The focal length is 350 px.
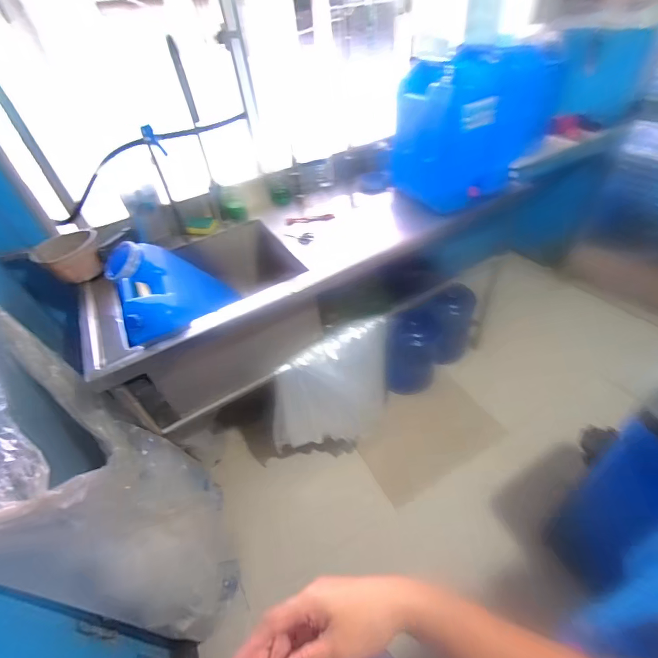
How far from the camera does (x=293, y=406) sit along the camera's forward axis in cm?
125.2

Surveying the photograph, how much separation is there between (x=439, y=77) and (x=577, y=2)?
3.827 ft

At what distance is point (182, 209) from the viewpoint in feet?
3.948

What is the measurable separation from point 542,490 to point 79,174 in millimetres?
2132

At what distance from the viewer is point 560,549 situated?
1075mm

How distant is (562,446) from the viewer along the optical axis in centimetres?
147.8

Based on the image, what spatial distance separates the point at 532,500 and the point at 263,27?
6.786 feet

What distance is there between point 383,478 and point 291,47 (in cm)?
185.1

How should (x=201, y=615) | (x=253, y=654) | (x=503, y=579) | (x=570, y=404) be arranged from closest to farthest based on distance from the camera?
(x=253, y=654) → (x=201, y=615) → (x=503, y=579) → (x=570, y=404)

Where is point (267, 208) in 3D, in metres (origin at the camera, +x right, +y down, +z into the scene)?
(-0.240, -0.470, 1.370)

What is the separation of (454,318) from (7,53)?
172.5 centimetres

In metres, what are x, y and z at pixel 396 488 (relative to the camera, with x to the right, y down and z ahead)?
(0.330, 0.771, 1.727)

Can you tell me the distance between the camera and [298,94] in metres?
1.331

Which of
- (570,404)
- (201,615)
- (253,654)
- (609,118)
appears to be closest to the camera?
(253,654)

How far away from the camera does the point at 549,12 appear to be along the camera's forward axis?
160.5cm

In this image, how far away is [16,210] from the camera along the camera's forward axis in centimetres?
104.2

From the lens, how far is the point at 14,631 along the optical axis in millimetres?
637

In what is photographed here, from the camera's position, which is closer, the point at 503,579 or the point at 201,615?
the point at 201,615

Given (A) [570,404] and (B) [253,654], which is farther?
(A) [570,404]

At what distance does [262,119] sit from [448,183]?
0.721 m

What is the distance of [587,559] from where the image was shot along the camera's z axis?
944 mm

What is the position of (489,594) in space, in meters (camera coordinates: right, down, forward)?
(0.567, 0.939, 1.267)

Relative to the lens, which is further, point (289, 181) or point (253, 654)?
point (289, 181)
